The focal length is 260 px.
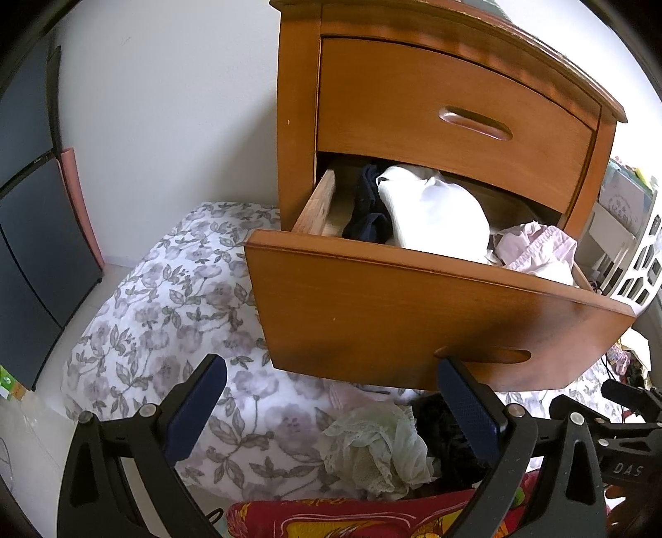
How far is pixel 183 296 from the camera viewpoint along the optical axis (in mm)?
458

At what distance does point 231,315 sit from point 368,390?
270 mm

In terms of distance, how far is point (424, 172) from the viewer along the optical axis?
0.960ft

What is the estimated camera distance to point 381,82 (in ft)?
0.686

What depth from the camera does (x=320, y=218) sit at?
0.283 m

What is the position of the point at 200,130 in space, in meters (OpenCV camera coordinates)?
(-0.411, -0.486, 0.618)

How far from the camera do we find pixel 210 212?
0.704m

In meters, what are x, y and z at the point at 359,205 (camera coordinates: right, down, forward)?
(0.033, -0.089, 0.274)

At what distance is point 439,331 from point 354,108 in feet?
0.817

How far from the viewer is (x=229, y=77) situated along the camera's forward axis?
19.49 inches

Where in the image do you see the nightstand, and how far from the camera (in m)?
(298,124), 0.253 m

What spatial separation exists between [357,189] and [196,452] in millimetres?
403

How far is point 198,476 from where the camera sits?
23.0 cm

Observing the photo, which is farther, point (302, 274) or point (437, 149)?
point (437, 149)

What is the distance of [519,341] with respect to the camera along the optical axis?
159mm

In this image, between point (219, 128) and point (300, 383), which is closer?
point (300, 383)

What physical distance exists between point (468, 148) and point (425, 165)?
0.061 m
